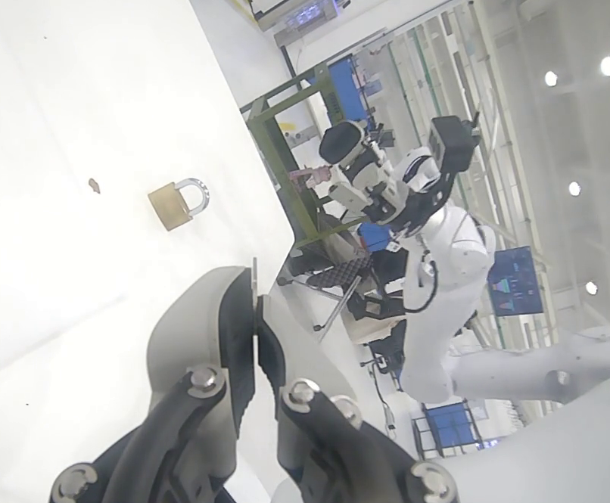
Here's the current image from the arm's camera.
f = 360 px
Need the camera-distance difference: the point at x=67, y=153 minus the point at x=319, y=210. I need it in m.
-1.738
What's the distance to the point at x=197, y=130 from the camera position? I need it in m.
0.573
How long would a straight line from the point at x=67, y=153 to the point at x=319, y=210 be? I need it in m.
1.765
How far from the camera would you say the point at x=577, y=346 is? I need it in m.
0.557
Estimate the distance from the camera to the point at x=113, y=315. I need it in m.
0.275
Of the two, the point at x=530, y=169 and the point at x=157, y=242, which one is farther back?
point at x=530, y=169
